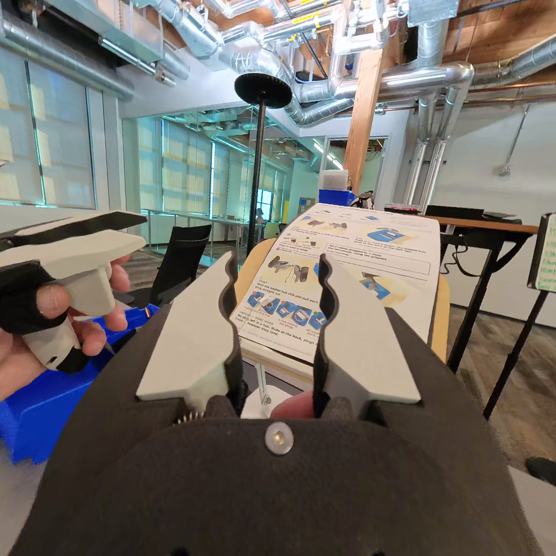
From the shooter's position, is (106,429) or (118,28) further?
(118,28)

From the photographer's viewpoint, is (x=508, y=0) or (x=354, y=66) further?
(x=354, y=66)

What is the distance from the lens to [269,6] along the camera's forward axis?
90.12 inches

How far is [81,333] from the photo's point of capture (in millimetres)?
214

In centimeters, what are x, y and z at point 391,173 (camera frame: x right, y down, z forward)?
(165.6, -152.4, 341.5)

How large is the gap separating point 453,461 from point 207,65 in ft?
13.468

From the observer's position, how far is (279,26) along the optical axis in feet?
7.587

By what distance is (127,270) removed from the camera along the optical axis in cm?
354.2

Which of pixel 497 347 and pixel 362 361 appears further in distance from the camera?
pixel 497 347

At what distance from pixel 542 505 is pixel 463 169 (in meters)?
4.375

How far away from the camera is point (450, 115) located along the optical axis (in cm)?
273.6

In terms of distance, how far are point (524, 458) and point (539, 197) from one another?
11.578ft

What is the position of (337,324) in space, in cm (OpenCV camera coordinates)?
(2.1, 1.7, 8.4)

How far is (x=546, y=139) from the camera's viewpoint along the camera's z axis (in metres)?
3.026

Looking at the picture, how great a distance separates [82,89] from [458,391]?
19.813 feet

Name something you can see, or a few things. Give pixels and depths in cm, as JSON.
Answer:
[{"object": "blue bin", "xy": [45, 403], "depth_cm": 29.5}]

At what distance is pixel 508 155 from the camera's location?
10.576 feet

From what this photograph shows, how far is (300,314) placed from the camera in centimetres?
36.9
